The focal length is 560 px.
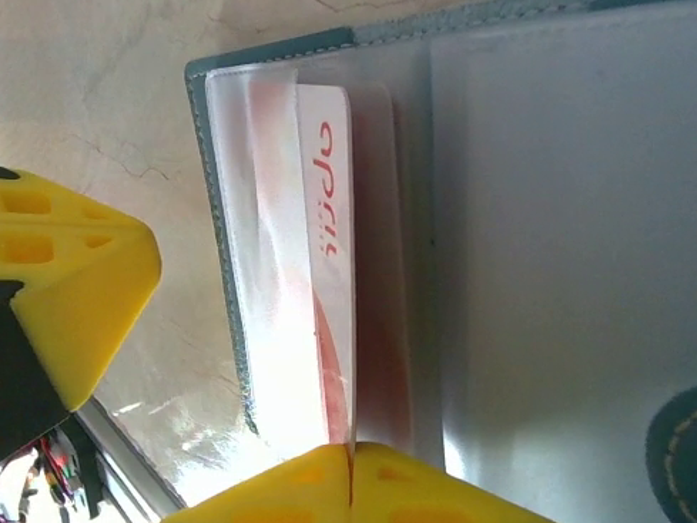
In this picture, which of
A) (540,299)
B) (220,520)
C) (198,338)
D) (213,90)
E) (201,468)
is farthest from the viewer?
(201,468)

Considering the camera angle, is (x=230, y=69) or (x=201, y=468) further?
(x=201, y=468)

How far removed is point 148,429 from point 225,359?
103 millimetres

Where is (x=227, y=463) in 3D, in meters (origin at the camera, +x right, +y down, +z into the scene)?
(-0.044, 0.073, 0.201)

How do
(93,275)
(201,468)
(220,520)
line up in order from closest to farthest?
1. (220,520)
2. (93,275)
3. (201,468)

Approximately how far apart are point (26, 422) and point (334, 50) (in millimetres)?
100

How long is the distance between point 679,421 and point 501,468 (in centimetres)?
3.7

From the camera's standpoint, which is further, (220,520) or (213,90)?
(213,90)

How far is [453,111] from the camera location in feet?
0.302

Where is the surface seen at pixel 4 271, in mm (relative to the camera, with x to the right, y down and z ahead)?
(-65, 2, 104)

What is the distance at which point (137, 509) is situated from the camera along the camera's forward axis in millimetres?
309

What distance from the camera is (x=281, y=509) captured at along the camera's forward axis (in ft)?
0.230

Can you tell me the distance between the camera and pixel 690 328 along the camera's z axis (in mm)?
75

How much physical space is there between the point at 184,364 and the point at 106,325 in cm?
8.4

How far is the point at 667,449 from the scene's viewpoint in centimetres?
8.1

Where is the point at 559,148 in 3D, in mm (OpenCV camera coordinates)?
(31, -16, 81)

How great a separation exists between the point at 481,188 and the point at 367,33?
0.116 ft

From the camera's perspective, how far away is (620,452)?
8.8 centimetres

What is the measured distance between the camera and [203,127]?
146 millimetres

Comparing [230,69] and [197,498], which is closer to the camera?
[230,69]

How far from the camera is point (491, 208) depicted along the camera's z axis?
0.092m

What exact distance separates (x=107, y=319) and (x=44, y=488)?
1.214ft

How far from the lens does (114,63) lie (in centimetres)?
17.6
